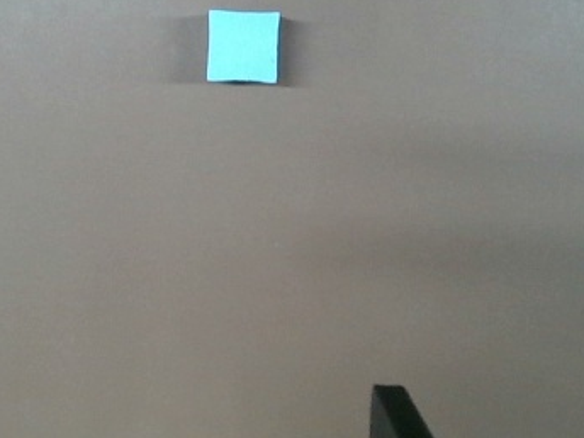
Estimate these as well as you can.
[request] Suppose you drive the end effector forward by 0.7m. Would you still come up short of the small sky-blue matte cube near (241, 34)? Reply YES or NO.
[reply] NO.
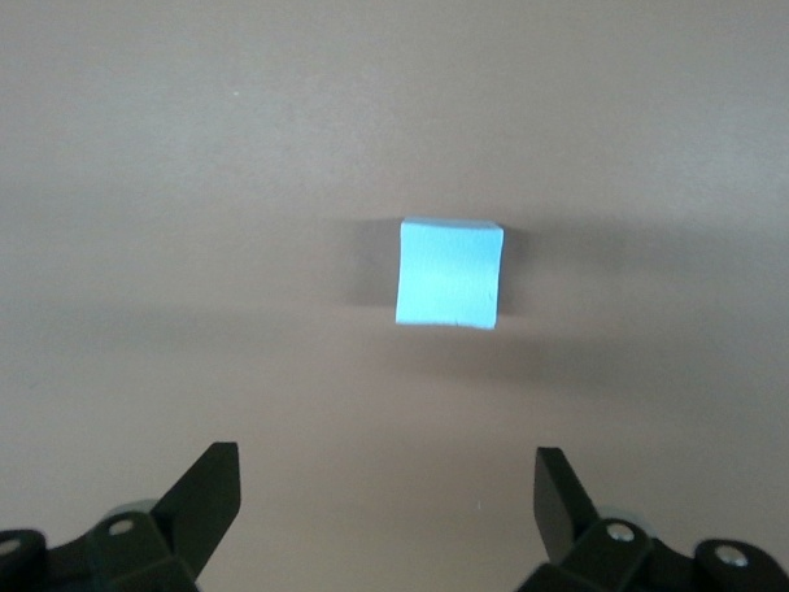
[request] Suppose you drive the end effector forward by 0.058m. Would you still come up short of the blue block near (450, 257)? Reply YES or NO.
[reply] YES.
